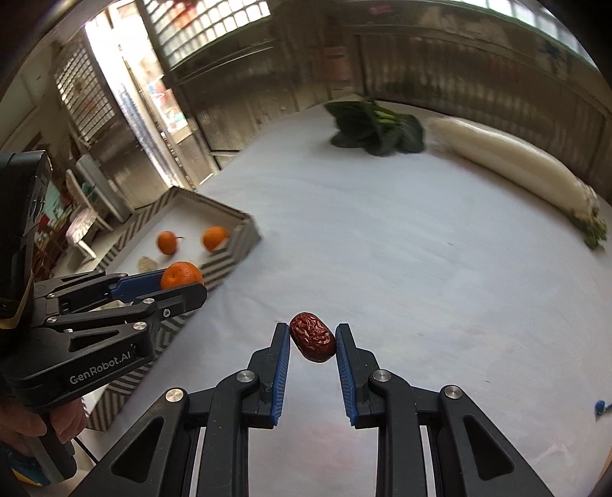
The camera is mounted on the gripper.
Input: What is the depth value of the greens @ (377, 132)?
A. 12.2 inches
B. 24.8 inches
Output: A
Input: What is the depth value of the wrinkled red date @ (313, 337)?
A. 2.3 inches
B. 8.3 inches
C. 1.2 inches
D. 4.4 inches
Output: D
Input: What is the depth value of the spot at pixel (473, 174)?
A. 15.8 inches
B. 24.8 inches
C. 39.0 inches
D. 10.0 inches
Output: D
Input: What is the depth value of the spot at pixel (412, 241)?
A. 8.5 inches
B. 39.1 inches
C. 18.3 inches
D. 4.0 inches
Output: A
Input: What is the depth value of the spot at pixel (177, 173)?
A. 33.6 inches
B. 124.8 inches
C. 64.7 inches
Output: C
Input: What is the depth value of the spot at pixel (303, 396)?
A. 2.4 inches
B. 1.5 inches
C. 3.9 inches
D. 6.3 inches
Output: D
Input: Check whether the distance from the camera to the spot at pixel (376, 185) exceeds 6 inches.
A. Yes
B. No
Output: A
Input: Depth of the spot at pixel (465, 132) from the viewer?
A. 31.1 inches
B. 17.0 inches
C. 5.1 inches
D. 9.3 inches
Output: D
